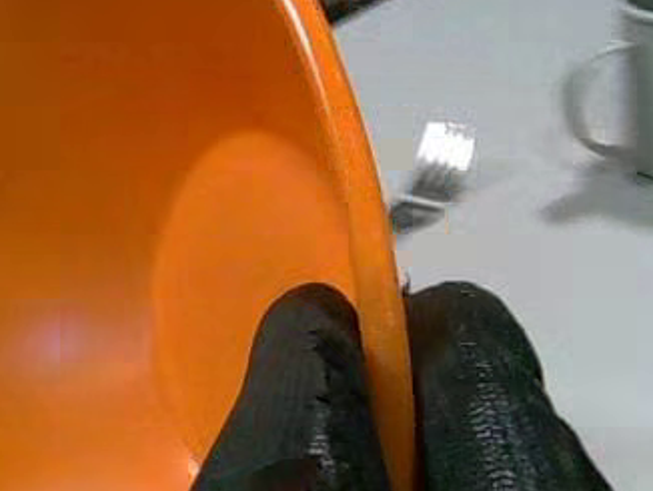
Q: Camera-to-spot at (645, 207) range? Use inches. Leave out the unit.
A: 15.3
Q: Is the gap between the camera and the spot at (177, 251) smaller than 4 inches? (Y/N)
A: N
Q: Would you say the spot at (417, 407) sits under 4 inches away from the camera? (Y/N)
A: Y
